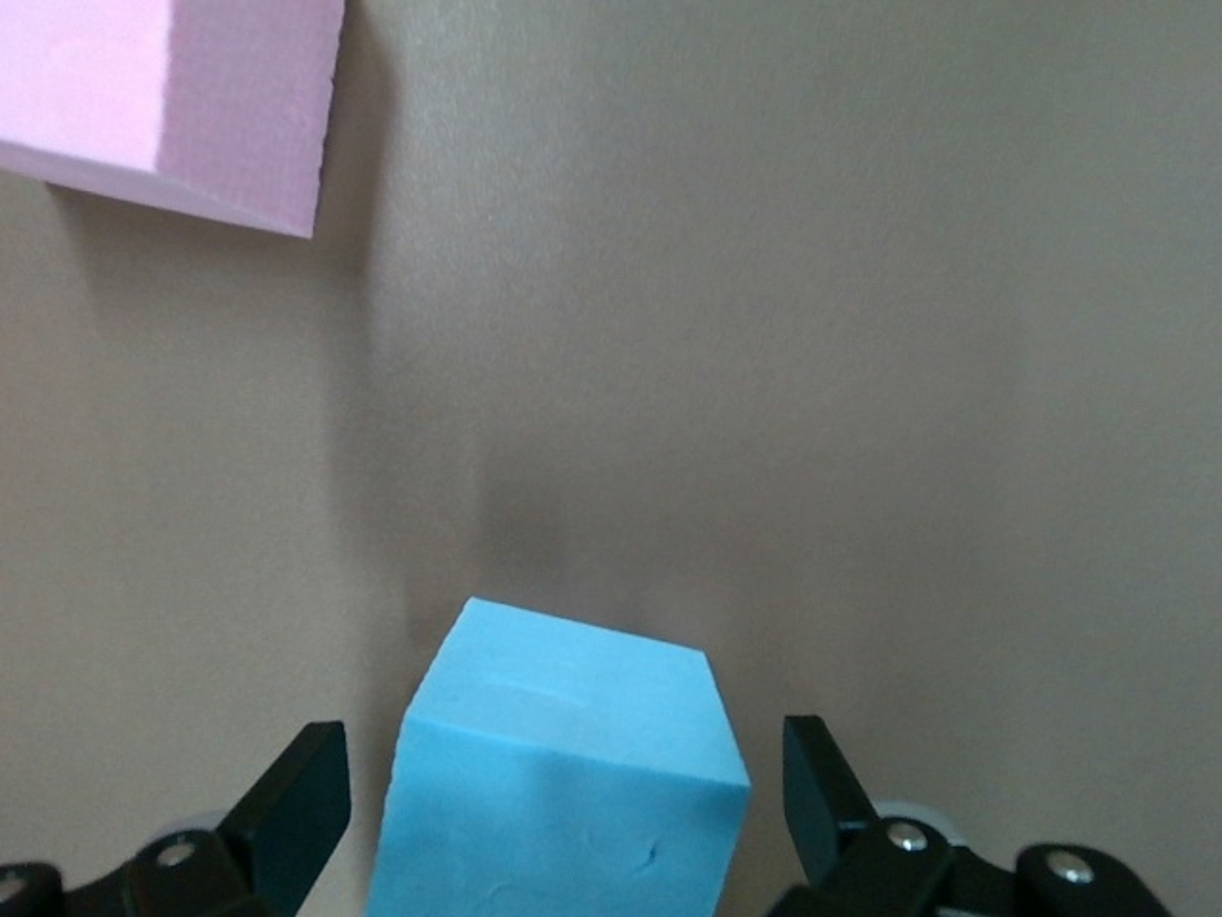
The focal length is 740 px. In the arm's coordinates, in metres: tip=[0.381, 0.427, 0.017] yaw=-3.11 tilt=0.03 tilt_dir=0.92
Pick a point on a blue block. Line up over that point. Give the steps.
Blue block: at (569, 782)
Where the gripper would land: (566, 730)
Error right in the image ≈ 0.003 m
Error up in the image ≈ 0.012 m (measured in the arm's xy plane; from this camera angle, the point appears below the landing spot)
Image right, in the arm's axes = (cos(yaw), sin(yaw)) = (cos(-3.11), sin(-3.11)) = (-1.000, -0.032)
Image up, in the arm's axes = (-sin(yaw), cos(yaw)) = (0.032, -1.000)
Move = error right * image right + error up * image up = 0.003 * (-1.000, -0.032) + 0.012 * (0.032, -1.000) = (-0.003, -0.012) m
Goal = tip + move = (0.381, 0.427) + (-0.003, -0.012) = (0.378, 0.415) m
Length of the move = sqrt((-0.003)^2 + (-0.012)^2) = 0.012 m
Lined up before moving (within 0.02 m)? 0.012 < 0.02, so yes
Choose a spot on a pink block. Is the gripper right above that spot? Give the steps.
Pink block: at (184, 106)
Where the gripper would land: (566, 730)
Error right in the image ≈ -0.056 m
Error up in the image ≈ 0.122 m
Image right, in the arm's axes = (cos(yaw), sin(yaw)) = (cos(-3.11), sin(-3.11)) = (-1.000, -0.032)
Image up, in the arm's axes = (-sin(yaw), cos(yaw)) = (0.032, -1.000)
Move = error right * image right + error up * image up = -0.056 * (-1.000, -0.032) + 0.122 * (0.032, -1.000) = (0.060, -0.120) m
Goal = tip + move = (0.381, 0.427) + (0.060, -0.120) = (0.441, 0.307) m
Length of the move = sqrt(0.060^2 + (-0.120)^2) = 0.134 m
Lined up (within 0.02 m)? 0.134 >= 0.02, so no
